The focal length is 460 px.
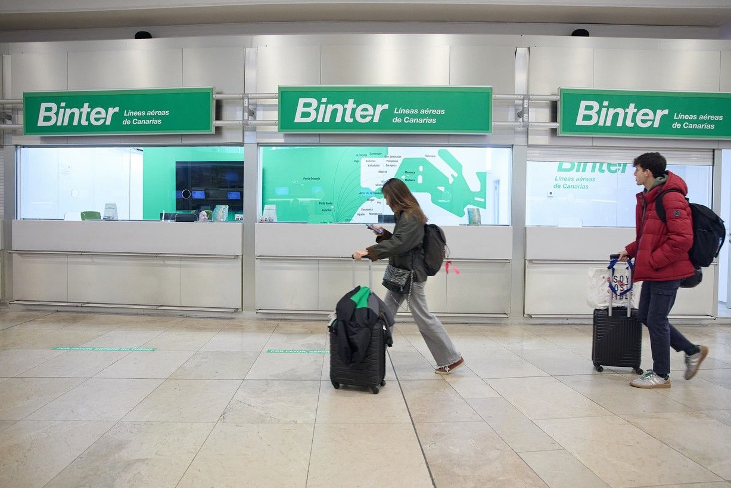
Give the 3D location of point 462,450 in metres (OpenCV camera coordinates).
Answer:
(0.56, 1.19, 2.68)

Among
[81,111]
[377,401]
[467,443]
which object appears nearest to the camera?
[467,443]

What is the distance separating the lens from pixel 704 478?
237cm

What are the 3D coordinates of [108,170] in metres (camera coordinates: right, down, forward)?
(-4.12, -1.18, 7.44)

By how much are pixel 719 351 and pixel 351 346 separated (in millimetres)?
4416

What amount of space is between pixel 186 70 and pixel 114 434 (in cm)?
557

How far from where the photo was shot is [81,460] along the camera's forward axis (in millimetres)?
2548

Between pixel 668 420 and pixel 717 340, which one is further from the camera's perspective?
pixel 717 340

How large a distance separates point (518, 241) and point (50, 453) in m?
5.76

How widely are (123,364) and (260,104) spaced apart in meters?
4.05

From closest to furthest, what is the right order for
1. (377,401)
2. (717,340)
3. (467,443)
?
(467,443), (377,401), (717,340)

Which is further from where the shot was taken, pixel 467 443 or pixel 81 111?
pixel 81 111

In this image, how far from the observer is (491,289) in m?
6.58

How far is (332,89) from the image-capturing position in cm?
649

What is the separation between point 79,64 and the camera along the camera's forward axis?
700cm

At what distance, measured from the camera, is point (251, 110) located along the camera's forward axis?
672cm

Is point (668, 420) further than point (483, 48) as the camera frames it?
No

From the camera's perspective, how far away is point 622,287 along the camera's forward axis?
425 centimetres

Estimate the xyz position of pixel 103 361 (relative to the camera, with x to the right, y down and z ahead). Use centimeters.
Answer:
(-253, 114, 451)

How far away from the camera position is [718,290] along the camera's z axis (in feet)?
22.7

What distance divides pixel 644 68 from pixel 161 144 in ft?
23.6

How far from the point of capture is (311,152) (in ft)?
23.0

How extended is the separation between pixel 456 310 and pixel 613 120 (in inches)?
137
